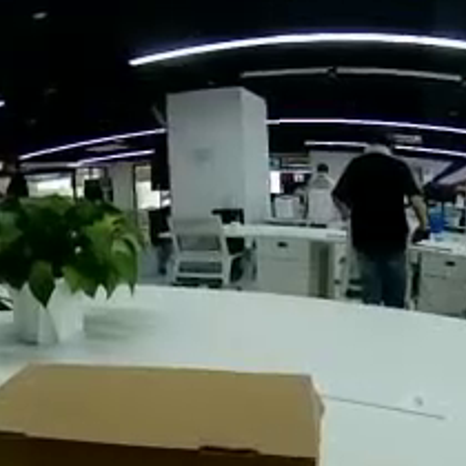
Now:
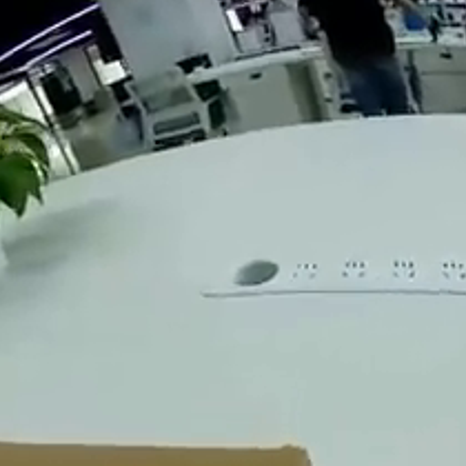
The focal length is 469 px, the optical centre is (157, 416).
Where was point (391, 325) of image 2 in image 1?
[349, 414]
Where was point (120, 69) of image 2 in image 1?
[160, 198]
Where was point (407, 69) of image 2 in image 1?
[412, 268]
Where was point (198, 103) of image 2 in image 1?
[225, 254]
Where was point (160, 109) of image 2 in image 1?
[190, 250]
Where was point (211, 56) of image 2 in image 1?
[246, 213]
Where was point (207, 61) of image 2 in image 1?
[241, 216]
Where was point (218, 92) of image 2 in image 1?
[243, 249]
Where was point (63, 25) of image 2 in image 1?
[126, 138]
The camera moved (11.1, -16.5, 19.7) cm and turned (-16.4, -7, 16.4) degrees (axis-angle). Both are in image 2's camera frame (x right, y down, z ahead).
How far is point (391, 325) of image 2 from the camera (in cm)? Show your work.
In image 1: (349, 414)
Lens distortion: too large to triangulate
Depth by eye ≈ 28.8 cm
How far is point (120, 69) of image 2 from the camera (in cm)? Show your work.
In image 1: (160, 198)
Lens distortion: too large to triangulate
Depth by eye ≈ 443.0 cm
